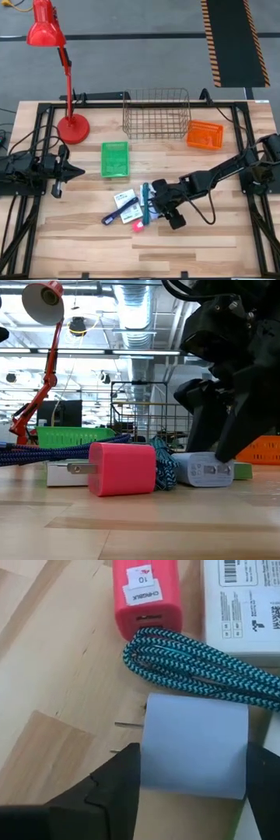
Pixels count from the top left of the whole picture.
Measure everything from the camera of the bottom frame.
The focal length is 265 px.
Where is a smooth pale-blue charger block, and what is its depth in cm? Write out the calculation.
Pixel: (196, 746)
Edges: (190, 794), (200, 697)
Size in pixels = √((200 - 190)² + (794 - 697)²) = 98 px
True size ≈ 3.9 cm
Depth = focal length · true size / size in pixels = 265 · 3.9 / 98 = 10.5 cm
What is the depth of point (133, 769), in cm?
8.4
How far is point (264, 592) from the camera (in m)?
0.127
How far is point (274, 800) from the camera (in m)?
0.078
